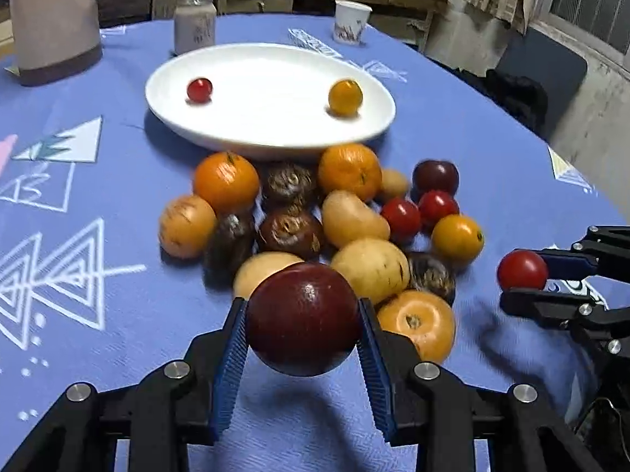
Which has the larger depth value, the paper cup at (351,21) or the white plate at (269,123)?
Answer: The paper cup.
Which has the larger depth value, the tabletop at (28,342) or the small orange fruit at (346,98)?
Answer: The small orange fruit.
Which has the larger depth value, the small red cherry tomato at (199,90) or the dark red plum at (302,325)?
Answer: The small red cherry tomato.
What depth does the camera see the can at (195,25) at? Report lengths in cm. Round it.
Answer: 41 centimetres.
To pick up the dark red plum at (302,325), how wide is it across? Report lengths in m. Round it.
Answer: 0.04 metres.
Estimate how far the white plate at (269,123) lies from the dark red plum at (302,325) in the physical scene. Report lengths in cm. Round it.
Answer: 26 centimetres.
